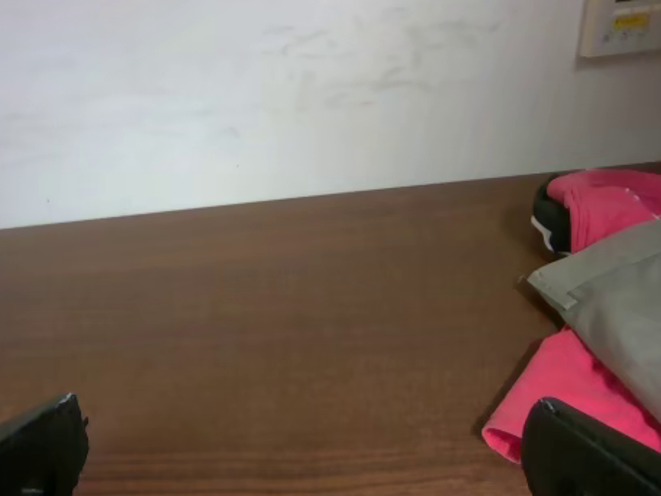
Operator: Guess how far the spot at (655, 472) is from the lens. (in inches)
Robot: 2.6
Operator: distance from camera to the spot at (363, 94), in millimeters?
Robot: 573
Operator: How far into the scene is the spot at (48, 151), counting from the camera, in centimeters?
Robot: 57.8
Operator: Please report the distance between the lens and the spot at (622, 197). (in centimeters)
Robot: 44.2
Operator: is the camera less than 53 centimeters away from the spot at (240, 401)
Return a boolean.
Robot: True
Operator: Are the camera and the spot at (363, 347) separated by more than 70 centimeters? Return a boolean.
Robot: False
